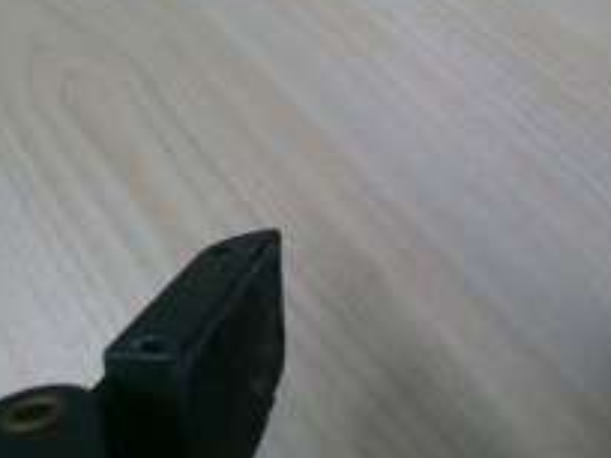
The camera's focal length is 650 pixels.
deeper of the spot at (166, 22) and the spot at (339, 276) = The spot at (166, 22)
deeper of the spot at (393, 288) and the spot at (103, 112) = The spot at (103, 112)
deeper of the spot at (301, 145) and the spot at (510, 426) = The spot at (301, 145)
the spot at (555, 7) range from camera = 0.143m
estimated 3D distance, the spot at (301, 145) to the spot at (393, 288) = 0.039m
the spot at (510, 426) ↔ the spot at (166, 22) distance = 0.124m
